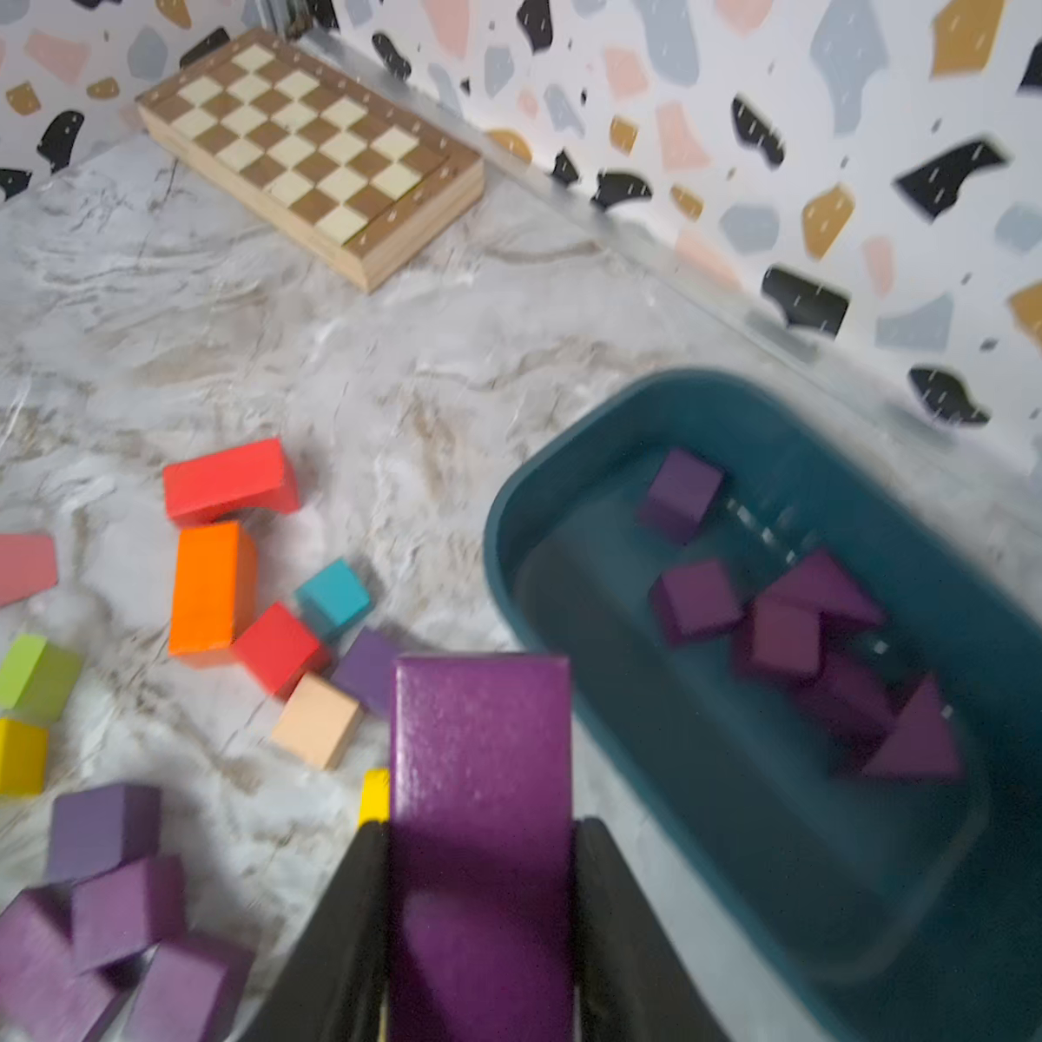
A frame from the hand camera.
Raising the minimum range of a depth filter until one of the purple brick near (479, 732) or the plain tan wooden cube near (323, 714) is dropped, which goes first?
The purple brick
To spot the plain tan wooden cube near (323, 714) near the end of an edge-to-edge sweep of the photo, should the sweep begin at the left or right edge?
Right
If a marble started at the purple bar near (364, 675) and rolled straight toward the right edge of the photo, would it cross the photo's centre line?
Yes
